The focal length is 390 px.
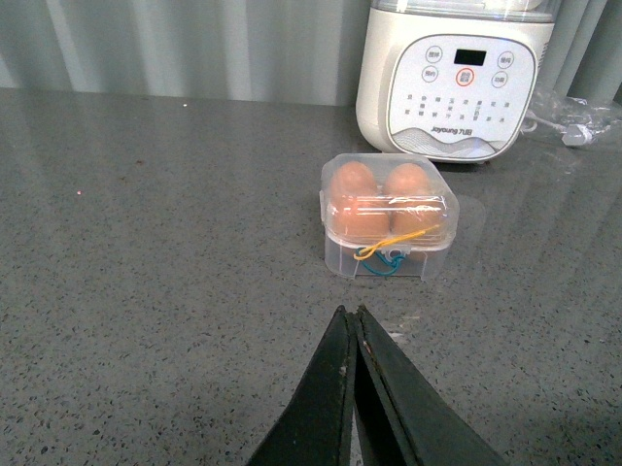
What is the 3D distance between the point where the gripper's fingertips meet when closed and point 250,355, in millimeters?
153

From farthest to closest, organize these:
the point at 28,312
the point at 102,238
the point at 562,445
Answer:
1. the point at 102,238
2. the point at 28,312
3. the point at 562,445

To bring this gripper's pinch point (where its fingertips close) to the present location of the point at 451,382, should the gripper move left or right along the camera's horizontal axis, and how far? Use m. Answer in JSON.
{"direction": "right", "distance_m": 0.075}

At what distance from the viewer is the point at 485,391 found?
0.741ft

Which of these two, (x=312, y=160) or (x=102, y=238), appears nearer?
(x=102, y=238)

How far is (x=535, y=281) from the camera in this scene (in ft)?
1.031

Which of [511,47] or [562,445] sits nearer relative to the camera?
[562,445]

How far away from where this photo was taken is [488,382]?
0.231 meters

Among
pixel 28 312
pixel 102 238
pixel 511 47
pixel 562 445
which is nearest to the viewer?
pixel 562 445

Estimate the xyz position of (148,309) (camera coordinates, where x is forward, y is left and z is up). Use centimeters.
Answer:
(26.6, 11.2, -4.9)

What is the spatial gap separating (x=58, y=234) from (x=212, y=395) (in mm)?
223

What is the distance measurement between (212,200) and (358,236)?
0.181 meters

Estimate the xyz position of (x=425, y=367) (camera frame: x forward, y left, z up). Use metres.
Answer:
(0.238, -0.071, -0.079)

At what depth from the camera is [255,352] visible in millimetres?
241

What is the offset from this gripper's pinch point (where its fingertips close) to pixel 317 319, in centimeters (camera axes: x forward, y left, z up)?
(16.5, 0.4, -3.4)

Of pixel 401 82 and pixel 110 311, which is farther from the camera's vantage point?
pixel 401 82

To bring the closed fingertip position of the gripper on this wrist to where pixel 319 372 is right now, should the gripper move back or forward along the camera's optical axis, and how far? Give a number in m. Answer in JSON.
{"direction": "back", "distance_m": 0.028}

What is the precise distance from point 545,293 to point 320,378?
294 mm

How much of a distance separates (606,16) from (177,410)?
825mm

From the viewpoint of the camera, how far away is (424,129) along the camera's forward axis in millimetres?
447

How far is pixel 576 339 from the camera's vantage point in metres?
0.263

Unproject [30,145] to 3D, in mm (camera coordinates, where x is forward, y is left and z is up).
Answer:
(496, 362, 121)

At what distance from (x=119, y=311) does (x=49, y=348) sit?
0.146 feet

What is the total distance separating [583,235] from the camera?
37.9 centimetres

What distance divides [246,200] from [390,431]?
0.353m

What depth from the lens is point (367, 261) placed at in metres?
0.295

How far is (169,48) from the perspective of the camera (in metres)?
0.667
